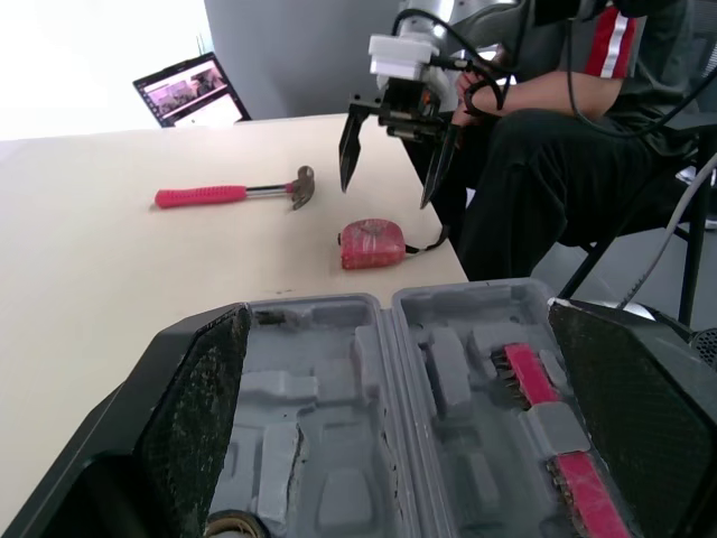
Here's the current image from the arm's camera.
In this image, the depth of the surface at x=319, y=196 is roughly 50.6 cm.
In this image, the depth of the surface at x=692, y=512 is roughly 6.1 cm.
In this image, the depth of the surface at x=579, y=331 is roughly 9.0 cm.
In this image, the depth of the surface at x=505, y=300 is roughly 32.1 cm.
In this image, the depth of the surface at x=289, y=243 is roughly 43.6 cm.
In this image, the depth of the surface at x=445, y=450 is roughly 23.7 cm.
